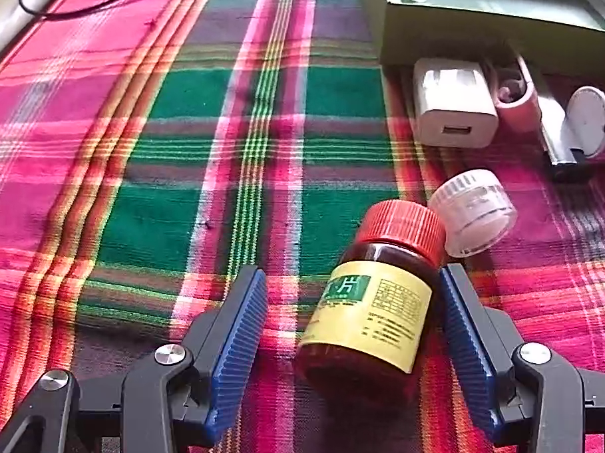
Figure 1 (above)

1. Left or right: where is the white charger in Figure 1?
right
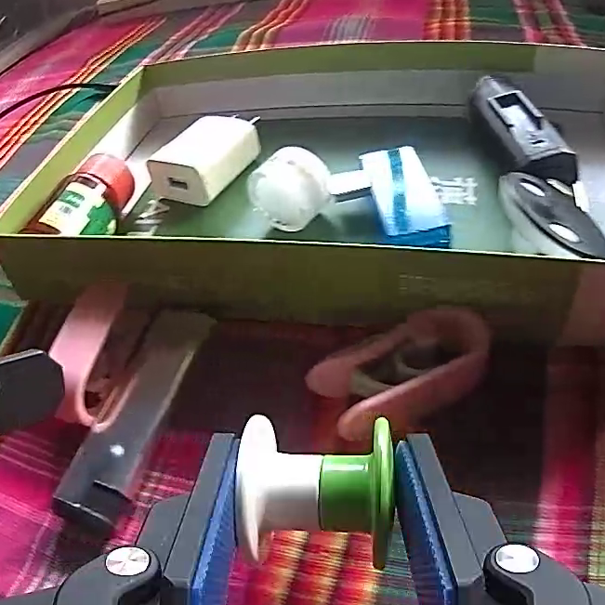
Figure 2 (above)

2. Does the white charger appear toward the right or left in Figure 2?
left
